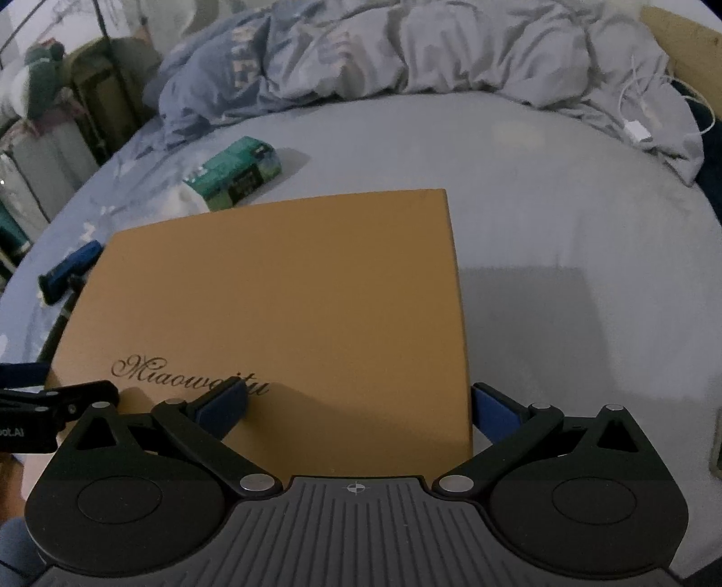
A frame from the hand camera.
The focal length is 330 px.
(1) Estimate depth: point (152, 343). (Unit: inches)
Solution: I'd say 6.1 inches.
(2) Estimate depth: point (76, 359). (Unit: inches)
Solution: I'd say 6.1 inches.
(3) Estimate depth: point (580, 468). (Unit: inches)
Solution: I'd say 2.1 inches.
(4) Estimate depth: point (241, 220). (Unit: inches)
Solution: I'd say 7.9 inches.
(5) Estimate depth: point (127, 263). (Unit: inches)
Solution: I'd say 7.7 inches.
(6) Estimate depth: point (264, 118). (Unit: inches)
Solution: I'd say 29.0 inches.
